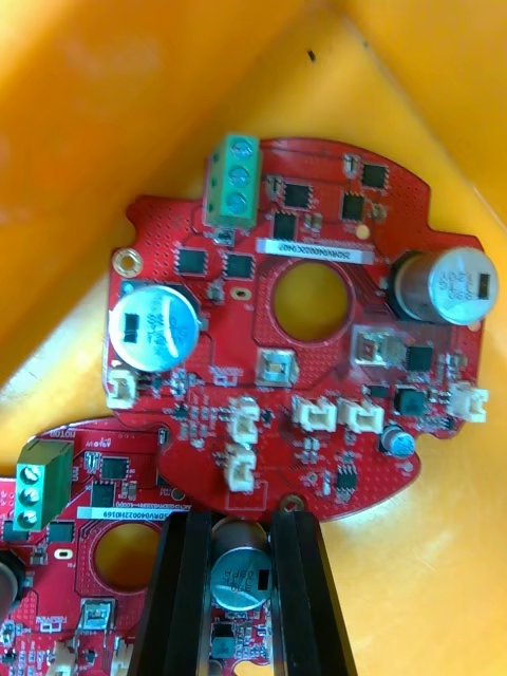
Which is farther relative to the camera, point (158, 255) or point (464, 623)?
point (464, 623)

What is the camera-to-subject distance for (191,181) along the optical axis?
0.306ft

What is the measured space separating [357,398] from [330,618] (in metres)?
0.045

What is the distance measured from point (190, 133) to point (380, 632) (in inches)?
6.30

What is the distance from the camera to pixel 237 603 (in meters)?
0.094

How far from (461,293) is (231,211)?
1.94 inches

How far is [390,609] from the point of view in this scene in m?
0.134

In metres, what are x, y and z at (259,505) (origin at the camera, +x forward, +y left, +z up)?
(0.100, -0.004, -0.043)

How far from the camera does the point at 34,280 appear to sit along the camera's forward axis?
0.082m

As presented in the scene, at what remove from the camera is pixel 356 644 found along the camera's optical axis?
13.5 cm

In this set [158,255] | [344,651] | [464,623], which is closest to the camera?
[344,651]

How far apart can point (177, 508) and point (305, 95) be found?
10.6cm

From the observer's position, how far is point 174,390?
9.4 centimetres

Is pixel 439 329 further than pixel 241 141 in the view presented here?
Yes

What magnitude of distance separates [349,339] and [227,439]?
0.037 m

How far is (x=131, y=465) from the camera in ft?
0.340

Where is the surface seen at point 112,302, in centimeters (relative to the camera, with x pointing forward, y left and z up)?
(9.0, 2.8, 0.5)

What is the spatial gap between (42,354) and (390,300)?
8.4 centimetres

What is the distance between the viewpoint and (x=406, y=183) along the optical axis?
0.320ft

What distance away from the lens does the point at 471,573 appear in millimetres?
135

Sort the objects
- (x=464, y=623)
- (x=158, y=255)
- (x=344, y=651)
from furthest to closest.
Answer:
(x=464, y=623), (x=158, y=255), (x=344, y=651)

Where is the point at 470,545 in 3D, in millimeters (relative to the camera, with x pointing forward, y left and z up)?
(132, -73, -70)

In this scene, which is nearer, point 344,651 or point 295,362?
point 344,651
